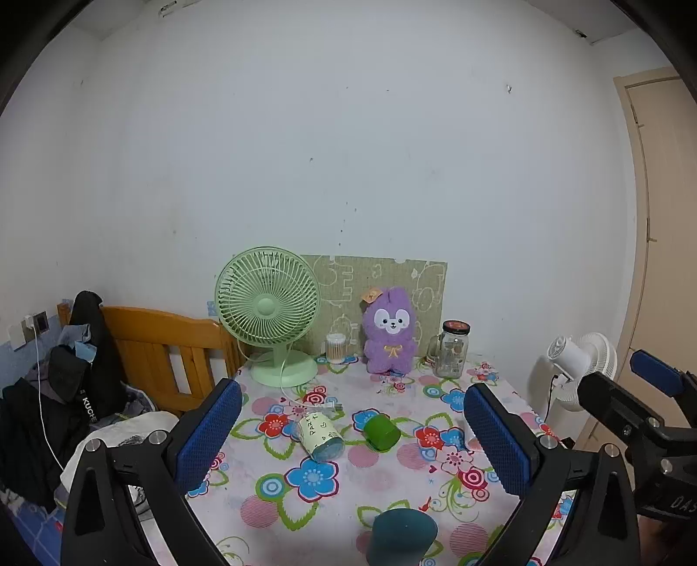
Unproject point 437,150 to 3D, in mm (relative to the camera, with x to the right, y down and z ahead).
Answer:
(240, -427, 630)

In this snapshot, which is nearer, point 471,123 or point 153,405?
point 471,123

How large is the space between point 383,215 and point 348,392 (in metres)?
0.454

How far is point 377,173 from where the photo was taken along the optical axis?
64.3cm

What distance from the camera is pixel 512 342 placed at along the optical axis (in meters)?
0.799

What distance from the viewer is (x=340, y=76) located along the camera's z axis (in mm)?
554

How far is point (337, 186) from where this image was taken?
25.50 inches

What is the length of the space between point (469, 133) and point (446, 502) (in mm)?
881

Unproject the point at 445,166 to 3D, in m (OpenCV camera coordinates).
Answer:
(0.263, -0.383, 0.644)

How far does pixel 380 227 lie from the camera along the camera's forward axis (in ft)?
2.246

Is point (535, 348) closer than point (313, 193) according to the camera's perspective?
No

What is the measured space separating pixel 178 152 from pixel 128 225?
0.287 meters

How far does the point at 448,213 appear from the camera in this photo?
2.232 feet

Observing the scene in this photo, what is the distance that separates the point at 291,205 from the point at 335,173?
141 mm

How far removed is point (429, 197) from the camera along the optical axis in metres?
0.666

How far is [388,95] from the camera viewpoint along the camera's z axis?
0.579 metres

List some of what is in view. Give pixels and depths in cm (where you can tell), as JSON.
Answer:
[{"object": "cotton-swab jar", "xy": [336, 348], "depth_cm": 71.4}, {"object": "green fan", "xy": [270, 318], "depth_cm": 50.8}, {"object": "glass jar", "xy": [453, 351]}, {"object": "dark teal cup", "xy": [401, 538]}, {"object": "floral tablecloth", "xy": [384, 475], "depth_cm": 36.2}, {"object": "purple plush toy", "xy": [390, 331], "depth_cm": 66.1}]

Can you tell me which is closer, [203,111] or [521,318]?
[203,111]
